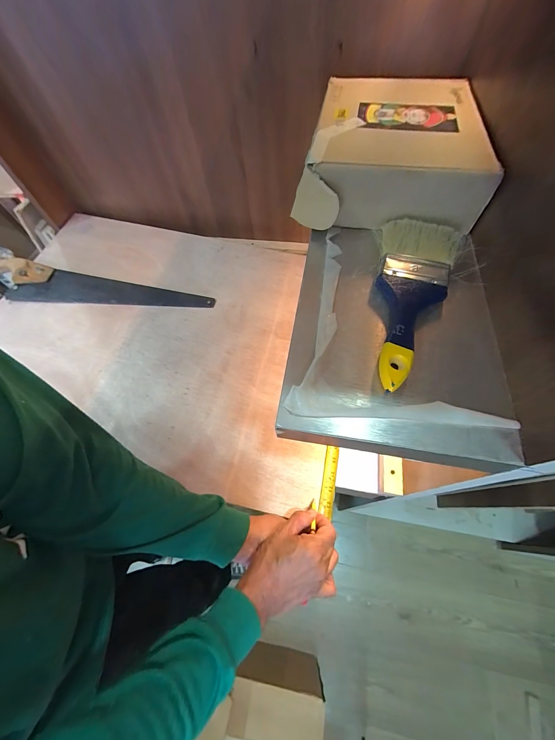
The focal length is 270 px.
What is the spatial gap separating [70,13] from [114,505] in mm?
833

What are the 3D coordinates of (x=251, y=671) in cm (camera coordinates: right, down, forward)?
(-7.1, 82.6, 74.7)

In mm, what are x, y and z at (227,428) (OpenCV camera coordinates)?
(-95, 113, 524)

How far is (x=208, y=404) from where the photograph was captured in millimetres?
543

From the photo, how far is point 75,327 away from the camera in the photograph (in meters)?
0.61

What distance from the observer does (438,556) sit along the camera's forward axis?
3.288ft

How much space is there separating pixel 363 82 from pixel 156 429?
649 millimetres

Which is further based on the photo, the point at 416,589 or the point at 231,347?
the point at 416,589

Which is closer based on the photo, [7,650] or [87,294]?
[7,650]

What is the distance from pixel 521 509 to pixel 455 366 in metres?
1.10

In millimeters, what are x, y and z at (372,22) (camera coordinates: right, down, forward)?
(158, -581, 456)

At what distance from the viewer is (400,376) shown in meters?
0.24

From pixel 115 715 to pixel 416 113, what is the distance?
70.5 cm

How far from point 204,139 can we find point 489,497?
121.0 centimetres

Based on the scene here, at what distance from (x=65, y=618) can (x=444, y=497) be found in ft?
3.52

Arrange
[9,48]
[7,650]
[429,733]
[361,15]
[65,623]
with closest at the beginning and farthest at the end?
[7,650]
[65,623]
[361,15]
[9,48]
[429,733]

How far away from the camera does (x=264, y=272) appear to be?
696mm

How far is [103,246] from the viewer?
0.71 m

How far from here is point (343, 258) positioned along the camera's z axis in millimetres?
337

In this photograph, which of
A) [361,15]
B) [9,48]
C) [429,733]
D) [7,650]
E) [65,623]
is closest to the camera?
[7,650]

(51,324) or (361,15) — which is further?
(51,324)

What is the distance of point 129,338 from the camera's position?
0.61 metres

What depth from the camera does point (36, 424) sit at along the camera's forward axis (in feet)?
0.83
